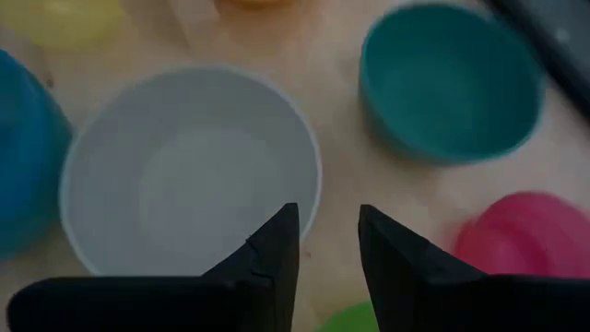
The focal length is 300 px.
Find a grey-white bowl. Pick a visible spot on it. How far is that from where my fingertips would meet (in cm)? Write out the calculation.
Where the fingertips would meet: at (327, 218), depth ≈ 10.9 cm
Grey-white bowl: at (194, 157), depth ≈ 27.3 cm
Ahead = object depth - fingertip depth = 27.3 - 10.9 = 16.4 cm
Right of the fingertips ≈ -10.5 cm
Down from the fingertips ≈ -2.8 cm
Total distance = √(ahead² + right² + down²) = √(16.4² + (-10.5)² + (-2.8)²) = 19.7 cm
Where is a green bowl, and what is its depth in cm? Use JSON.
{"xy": [454, 87], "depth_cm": 29.3}
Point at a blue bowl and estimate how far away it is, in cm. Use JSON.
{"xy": [35, 133], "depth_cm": 18.5}
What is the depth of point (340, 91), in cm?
30.9
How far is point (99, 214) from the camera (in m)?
0.212
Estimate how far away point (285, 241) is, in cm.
7.7
